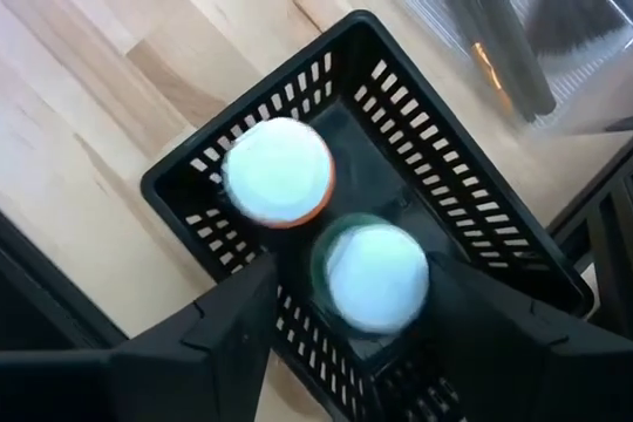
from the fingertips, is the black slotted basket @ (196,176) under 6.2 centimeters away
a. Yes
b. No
b
